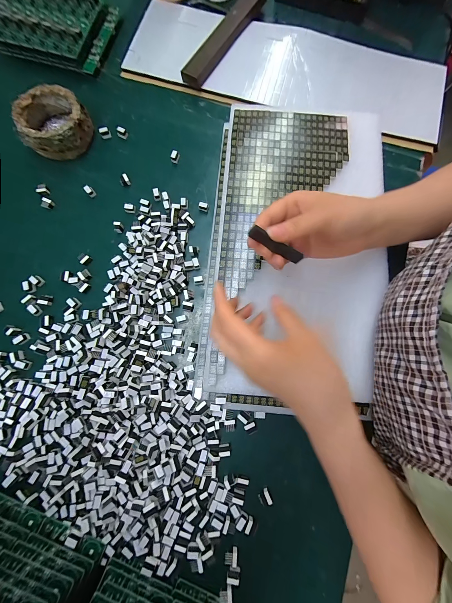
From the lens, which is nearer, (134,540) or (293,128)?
(134,540)

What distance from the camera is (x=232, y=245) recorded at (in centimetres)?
28.9

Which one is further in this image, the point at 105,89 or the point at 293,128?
the point at 105,89

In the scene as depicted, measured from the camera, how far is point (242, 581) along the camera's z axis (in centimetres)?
24.4

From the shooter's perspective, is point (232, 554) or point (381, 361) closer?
point (381, 361)

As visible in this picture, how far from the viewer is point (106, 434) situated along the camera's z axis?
10.52 inches

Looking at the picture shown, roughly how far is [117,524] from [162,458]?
7.2 cm

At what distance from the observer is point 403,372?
0.622 ft

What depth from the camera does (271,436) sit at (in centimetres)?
26.9

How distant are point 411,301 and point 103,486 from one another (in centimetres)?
35.3

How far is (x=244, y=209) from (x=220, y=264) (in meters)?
0.079

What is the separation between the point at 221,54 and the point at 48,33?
247mm

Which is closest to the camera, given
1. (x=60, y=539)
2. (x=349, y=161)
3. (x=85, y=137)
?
(x=60, y=539)

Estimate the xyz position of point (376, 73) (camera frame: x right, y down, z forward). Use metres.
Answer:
(0.243, -0.366, 0.366)

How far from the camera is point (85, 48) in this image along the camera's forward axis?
36.3 centimetres

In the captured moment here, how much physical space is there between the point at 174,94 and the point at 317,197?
312 millimetres

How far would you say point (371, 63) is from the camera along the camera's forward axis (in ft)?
1.198

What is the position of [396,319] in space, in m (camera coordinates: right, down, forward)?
(0.150, 0.016, 0.201)

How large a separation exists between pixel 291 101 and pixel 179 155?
0.633 ft

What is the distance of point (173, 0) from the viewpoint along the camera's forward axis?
0.402 metres

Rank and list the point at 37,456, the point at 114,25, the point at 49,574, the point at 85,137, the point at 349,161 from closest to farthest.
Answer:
the point at 49,574 → the point at 37,456 → the point at 349,161 → the point at 85,137 → the point at 114,25

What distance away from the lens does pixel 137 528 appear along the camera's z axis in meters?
0.248

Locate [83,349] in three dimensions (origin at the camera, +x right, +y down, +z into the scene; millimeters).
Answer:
(-168, 56, 293)
